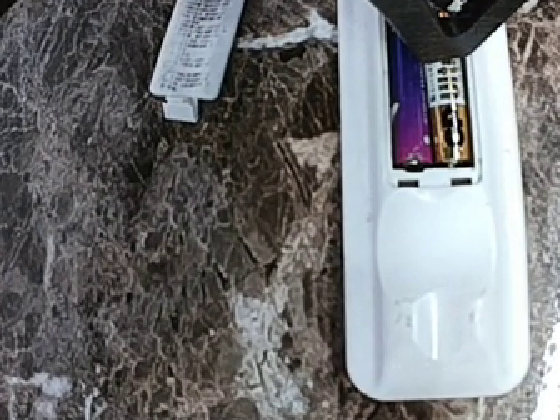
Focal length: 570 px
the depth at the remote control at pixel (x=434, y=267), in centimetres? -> Around 13.8 centimetres.
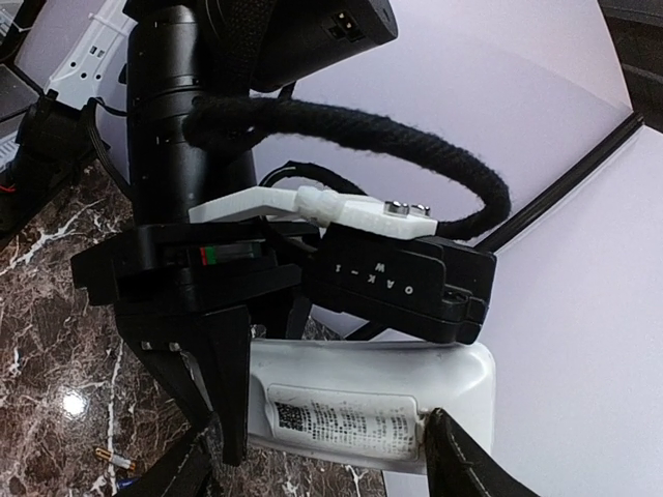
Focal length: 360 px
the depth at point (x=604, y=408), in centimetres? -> Around 40.8 centimetres.
